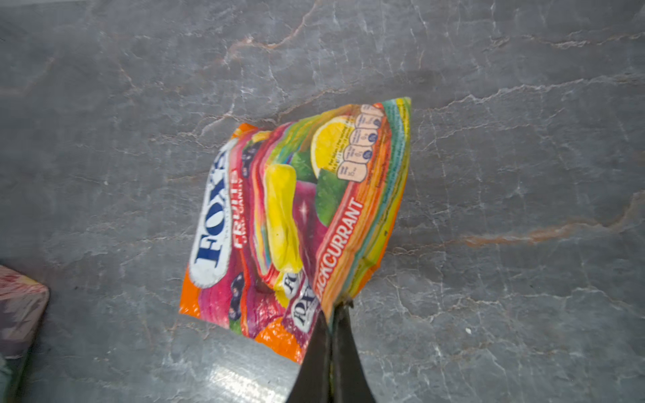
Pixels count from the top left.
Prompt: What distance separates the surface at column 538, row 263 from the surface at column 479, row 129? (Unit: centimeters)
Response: ~7.9cm

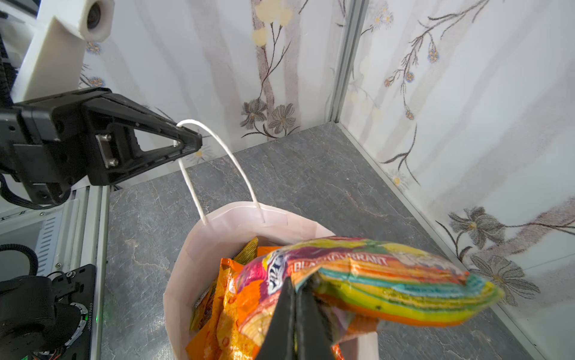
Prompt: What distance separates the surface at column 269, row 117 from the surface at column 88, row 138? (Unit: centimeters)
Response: ~52.4cm

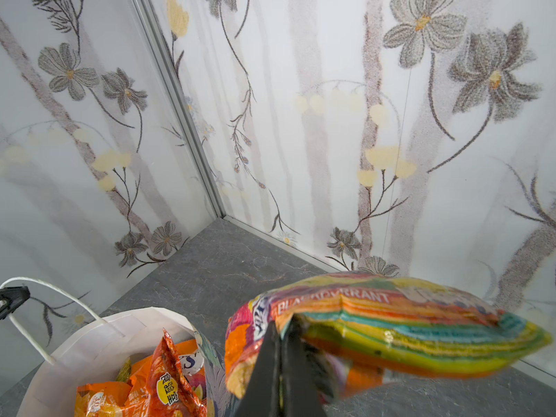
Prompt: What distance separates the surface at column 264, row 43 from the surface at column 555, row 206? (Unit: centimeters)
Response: ~50.6cm

